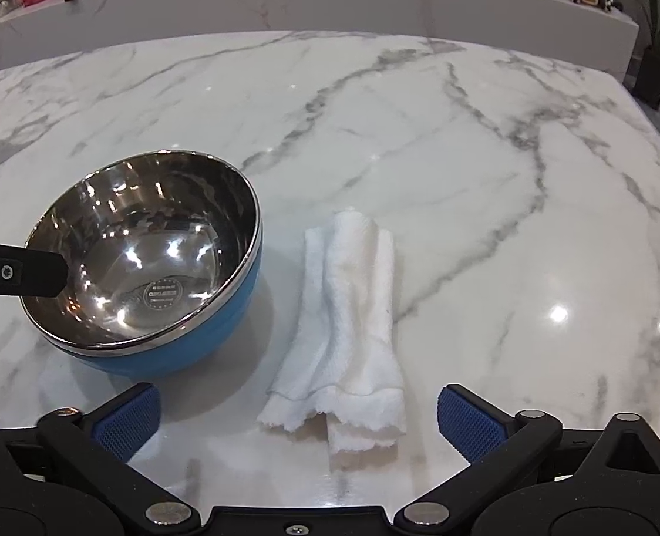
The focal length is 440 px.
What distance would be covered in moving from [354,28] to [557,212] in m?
1.296

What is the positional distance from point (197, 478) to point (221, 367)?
0.064 m

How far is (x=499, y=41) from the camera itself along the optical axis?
129.1 centimetres

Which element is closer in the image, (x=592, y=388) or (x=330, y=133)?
(x=592, y=388)

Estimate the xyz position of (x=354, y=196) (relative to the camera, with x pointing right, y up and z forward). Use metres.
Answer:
(0.019, 0.052, 0.321)

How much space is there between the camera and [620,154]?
374mm

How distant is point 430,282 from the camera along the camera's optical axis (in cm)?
27.2

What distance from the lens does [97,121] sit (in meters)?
0.408

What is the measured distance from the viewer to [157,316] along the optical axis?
229 mm

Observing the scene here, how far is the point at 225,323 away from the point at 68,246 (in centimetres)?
12.1

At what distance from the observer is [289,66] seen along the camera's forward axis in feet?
1.527

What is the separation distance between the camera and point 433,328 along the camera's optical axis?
0.250 m

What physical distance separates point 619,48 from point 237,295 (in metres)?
1.697

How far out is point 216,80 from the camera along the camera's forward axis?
17.67 inches

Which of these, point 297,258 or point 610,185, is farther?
point 610,185

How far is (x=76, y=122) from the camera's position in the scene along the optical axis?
1.349ft

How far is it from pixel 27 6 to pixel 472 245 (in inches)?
86.91

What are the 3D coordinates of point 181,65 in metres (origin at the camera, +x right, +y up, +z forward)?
(-0.182, 0.255, 0.485)

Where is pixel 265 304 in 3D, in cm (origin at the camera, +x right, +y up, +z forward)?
(-3.9, -2.2, 26.1)

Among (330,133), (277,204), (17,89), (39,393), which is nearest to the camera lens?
(39,393)

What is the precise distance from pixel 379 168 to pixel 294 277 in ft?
0.410

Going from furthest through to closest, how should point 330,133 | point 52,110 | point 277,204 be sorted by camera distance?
point 52,110
point 330,133
point 277,204
